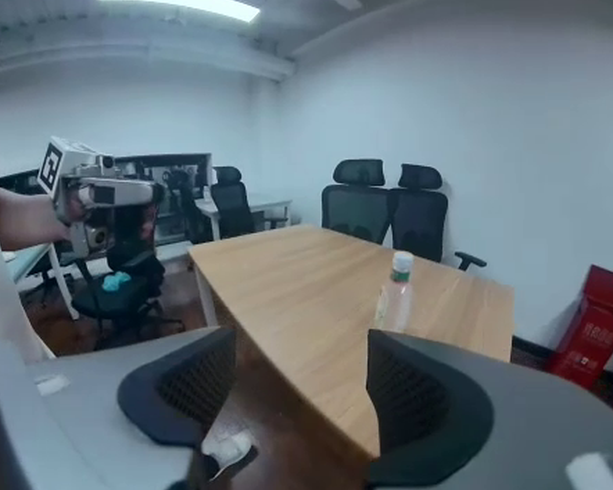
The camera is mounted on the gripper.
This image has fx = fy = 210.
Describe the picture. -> A gripper with two dark fingers faces a light wooden table with a bottle on it, in an office with black chairs and a person at the left holding another device.
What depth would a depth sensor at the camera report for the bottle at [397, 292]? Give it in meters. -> 0.37 meters
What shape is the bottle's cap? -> Short and cylindrical
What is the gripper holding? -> The gripper is open and isn't holding anything.
